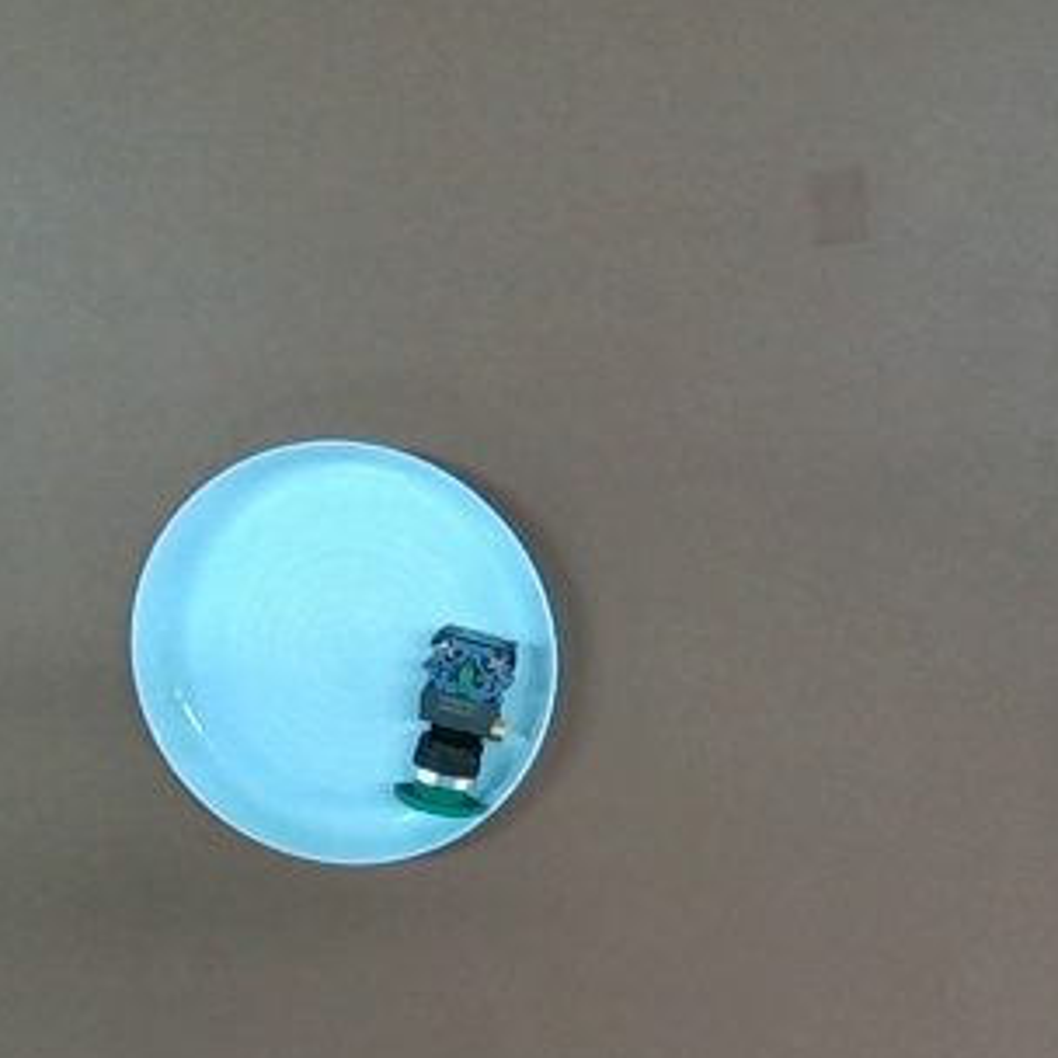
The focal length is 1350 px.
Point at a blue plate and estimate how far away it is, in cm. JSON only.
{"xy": [294, 593], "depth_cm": 58.7}
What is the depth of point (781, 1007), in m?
0.625
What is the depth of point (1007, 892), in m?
0.610
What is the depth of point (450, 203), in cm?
55.5
